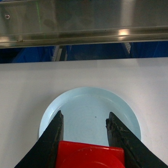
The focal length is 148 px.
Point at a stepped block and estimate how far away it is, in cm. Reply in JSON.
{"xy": [91, 157], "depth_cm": 6.4}
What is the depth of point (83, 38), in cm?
33.9
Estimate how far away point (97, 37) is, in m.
0.337
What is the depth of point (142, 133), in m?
0.276
